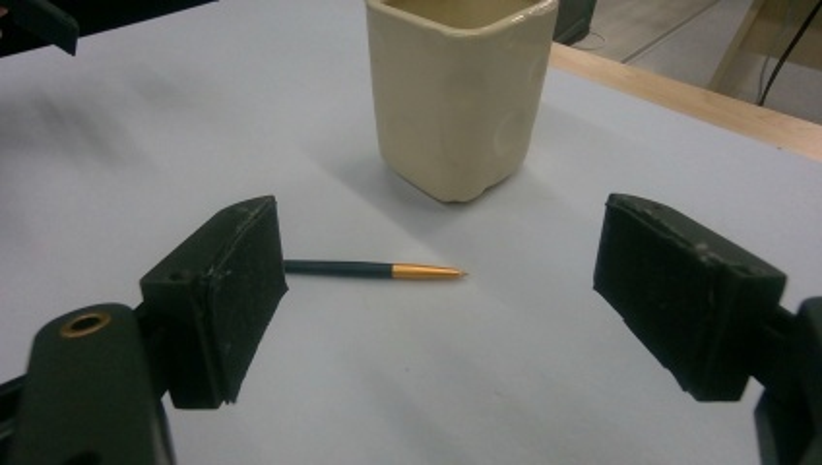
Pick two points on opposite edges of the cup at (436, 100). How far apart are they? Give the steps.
Real size: about 9.4 cm
Edges: (375, 100), (537, 100)
Size in pixels = 537 - 375 = 162 px
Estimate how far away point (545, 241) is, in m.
0.243
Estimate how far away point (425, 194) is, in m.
0.273
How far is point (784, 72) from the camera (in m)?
1.746
